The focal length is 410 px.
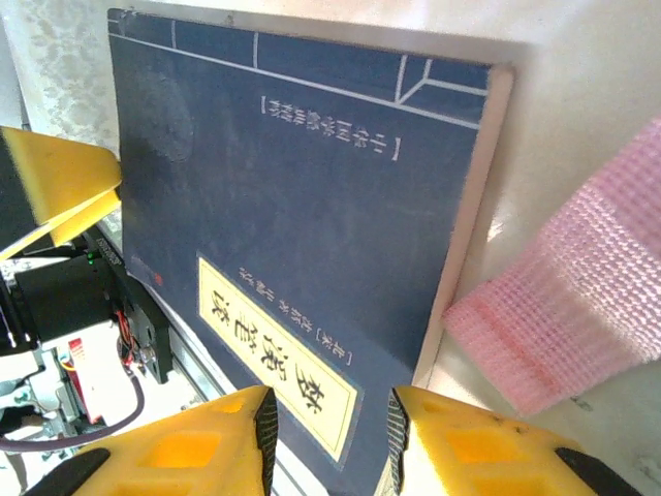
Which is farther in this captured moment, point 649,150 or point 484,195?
point 484,195

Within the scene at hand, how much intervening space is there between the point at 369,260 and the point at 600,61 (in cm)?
5.7

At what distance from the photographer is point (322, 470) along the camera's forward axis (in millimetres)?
140

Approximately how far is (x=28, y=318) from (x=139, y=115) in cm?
21.0

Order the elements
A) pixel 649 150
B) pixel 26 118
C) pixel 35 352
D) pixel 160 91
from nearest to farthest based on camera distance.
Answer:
pixel 649 150 < pixel 160 91 < pixel 35 352 < pixel 26 118

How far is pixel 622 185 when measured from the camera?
63 mm

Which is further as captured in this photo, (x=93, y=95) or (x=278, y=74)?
(x=93, y=95)

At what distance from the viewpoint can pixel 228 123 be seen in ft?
0.410

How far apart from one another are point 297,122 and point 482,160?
0.048 meters

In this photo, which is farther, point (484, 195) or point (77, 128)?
point (77, 128)

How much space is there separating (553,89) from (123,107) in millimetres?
176

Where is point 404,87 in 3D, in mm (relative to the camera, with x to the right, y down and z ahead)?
(14, -33, 80)

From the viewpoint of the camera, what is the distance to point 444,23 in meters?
0.076

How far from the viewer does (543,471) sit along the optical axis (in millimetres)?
58

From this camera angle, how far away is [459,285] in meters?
0.091

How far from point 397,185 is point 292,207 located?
36 mm

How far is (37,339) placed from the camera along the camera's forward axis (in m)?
0.293

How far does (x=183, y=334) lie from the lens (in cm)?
25.5

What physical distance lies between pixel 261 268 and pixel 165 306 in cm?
16.5

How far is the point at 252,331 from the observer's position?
149mm

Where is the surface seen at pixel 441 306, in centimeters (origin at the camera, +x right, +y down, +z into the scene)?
(2.5, 1.2, 9.1)

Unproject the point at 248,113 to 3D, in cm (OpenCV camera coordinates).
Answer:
(-2.4, -4.0, 11.7)

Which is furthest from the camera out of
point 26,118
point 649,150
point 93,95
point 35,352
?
point 26,118
